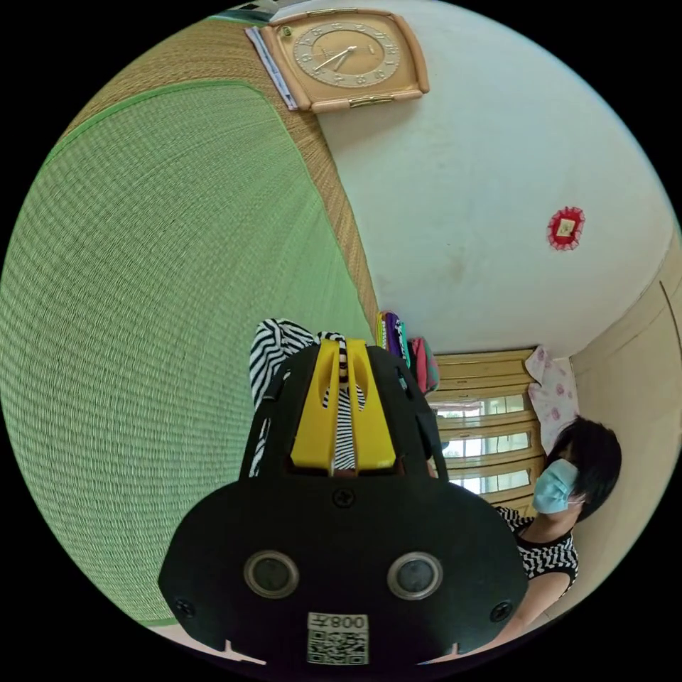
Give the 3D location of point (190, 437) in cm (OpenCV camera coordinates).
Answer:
(-12.4, 7.2, 12.4)

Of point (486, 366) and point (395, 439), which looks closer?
point (395, 439)

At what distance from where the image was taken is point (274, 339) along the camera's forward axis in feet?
0.762

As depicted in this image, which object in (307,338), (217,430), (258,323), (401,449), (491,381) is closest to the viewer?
(401,449)

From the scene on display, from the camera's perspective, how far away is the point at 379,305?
1.170 m

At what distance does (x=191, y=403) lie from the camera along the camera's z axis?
130 mm

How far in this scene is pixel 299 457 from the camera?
0.062m

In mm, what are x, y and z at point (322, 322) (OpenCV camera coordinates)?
(-43, -50, 395)

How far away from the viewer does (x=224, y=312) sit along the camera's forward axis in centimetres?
16.9

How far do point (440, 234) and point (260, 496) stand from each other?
90.5 cm

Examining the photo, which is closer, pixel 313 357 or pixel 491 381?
pixel 313 357

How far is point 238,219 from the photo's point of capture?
174 millimetres

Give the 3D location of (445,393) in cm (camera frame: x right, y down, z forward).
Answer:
(88.0, 39.6, 157.8)

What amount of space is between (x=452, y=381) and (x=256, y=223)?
180.2 cm

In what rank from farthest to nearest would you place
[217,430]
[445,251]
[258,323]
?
[445,251] → [258,323] → [217,430]

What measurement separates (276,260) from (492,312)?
1351 millimetres

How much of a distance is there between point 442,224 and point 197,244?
0.812 m

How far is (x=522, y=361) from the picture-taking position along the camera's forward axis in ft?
4.617

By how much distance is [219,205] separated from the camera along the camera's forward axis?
0.146 meters

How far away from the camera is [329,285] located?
44.1 cm

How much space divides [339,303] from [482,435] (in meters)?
1.711

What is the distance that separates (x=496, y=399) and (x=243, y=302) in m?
1.962

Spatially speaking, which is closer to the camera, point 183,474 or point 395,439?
point 395,439
